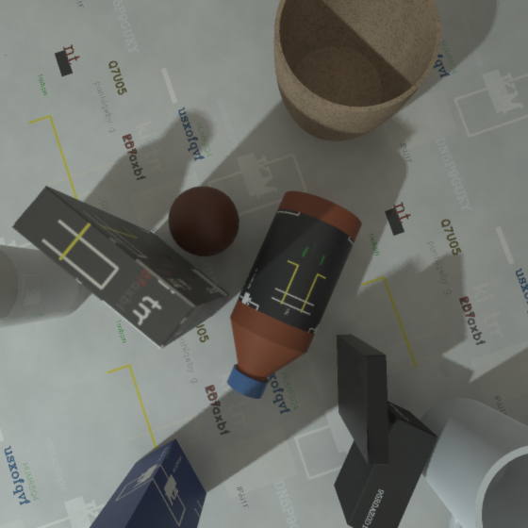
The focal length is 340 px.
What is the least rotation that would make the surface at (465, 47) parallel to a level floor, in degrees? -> 0
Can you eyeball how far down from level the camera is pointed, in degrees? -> 87
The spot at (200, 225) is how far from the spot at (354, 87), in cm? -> 19.4
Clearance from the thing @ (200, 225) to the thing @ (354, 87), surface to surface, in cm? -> 8.4
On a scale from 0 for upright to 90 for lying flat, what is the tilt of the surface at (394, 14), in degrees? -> 5
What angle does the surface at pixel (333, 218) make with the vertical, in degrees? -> 77
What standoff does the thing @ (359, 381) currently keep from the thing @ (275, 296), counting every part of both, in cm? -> 2.4
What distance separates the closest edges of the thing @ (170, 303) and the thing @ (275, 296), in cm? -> 1.0
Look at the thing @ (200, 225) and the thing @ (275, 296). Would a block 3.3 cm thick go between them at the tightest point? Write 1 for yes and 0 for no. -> 0
